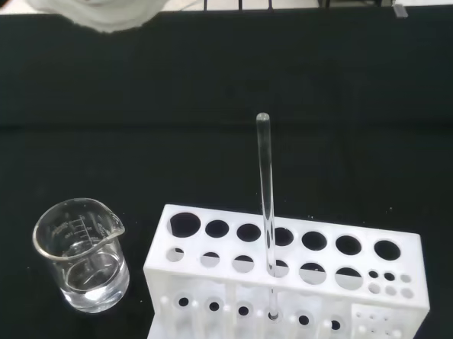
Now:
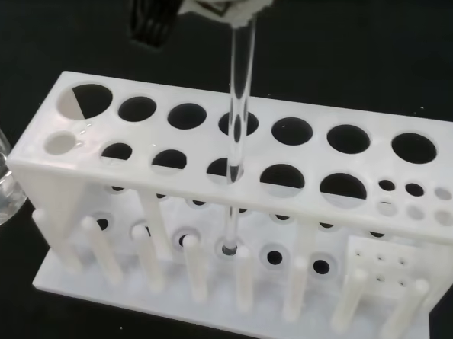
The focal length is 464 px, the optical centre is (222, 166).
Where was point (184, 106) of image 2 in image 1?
[245, 225]
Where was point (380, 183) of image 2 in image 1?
[369, 273]
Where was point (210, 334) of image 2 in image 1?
out of view
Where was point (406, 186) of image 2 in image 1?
[384, 274]
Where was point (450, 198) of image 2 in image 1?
[410, 281]
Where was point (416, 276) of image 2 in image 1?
[395, 328]
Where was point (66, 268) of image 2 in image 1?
[168, 333]
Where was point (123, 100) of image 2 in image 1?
[207, 223]
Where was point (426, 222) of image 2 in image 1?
[398, 296]
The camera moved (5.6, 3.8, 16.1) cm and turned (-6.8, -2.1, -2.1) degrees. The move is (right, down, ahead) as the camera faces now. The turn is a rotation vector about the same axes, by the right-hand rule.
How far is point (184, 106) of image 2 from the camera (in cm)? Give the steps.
Match in image 1: (245, 225)
Lens distortion: small
Corrected for the turn = (245, 225) rotated by (6.8, 2.1, 2.1) degrees = (261, 171)
Parallax in x = 261 - 184 = 77 px
Pixels from centre = 261 - 222 = 39 px
Depth = (focal length * move right - pixels from centre * move ahead) / parallax = (464 * 5.6 - 39 * 16.1) / 77 = (2598.4 - 627.9) / 77 = 1970.5 / 77 = 25.6 cm
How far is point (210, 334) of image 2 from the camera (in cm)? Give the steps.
Match in image 1: out of view, so can't triangulate
Estimated depth ~ 26.6 cm
